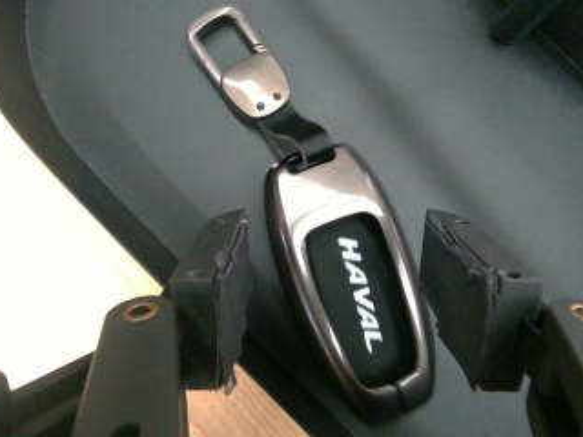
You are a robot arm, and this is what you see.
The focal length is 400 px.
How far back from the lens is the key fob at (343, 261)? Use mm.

approximately 107 mm

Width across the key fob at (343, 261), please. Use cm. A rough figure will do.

approximately 3 cm

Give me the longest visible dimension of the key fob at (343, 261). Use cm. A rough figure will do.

approximately 7 cm

